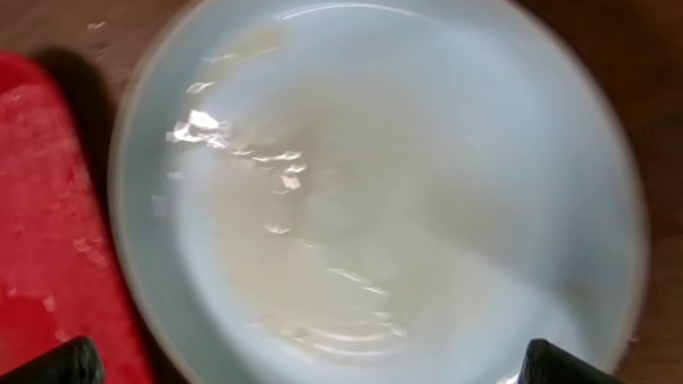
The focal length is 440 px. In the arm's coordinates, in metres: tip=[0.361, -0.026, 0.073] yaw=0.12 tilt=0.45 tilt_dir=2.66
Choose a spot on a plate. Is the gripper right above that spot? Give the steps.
Plate: at (376, 210)
Going straight down, the gripper lands at: (390, 252)
Error right in the picture ≈ -0.006 m
Error up in the picture ≈ 0.016 m
Picture right, in the arm's axes = (cos(yaw), sin(yaw)) = (cos(0.12), sin(0.12)) = (0.993, 0.120)
Picture up, in the arm's axes = (-sin(yaw), cos(yaw)) = (-0.120, 0.993)
Move = error right * picture right + error up * picture up = -0.006 * (0.993, 0.120) + 0.016 * (-0.120, 0.993) = (-0.008, 0.015) m
New position = tip + move = (0.361, -0.026) + (-0.008, 0.015) = (0.353, -0.011) m
Length of the move = sqrt((-0.008)^2 + 0.015^2) = 0.017 m
Lined up (within 0.02 m)? 0.017 < 0.02, so yes
